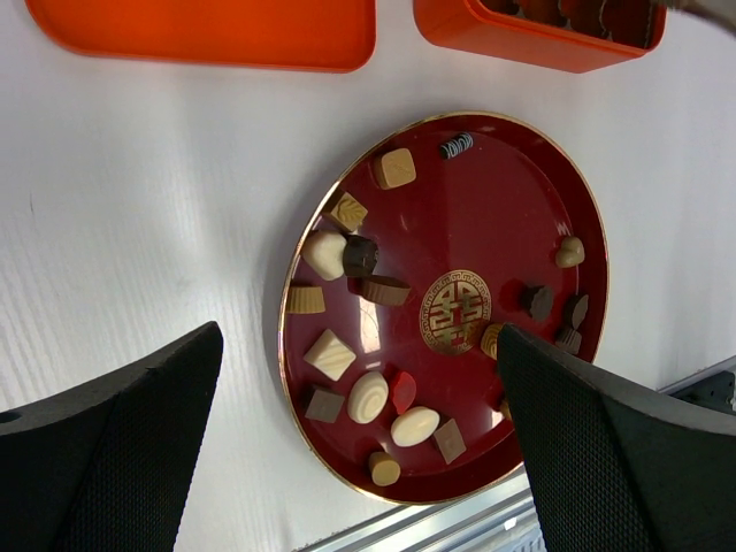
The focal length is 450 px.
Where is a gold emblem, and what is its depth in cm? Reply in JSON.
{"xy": [455, 311], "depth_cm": 36.1}
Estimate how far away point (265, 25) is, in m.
0.27
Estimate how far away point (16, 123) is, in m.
0.22
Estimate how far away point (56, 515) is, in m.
0.07
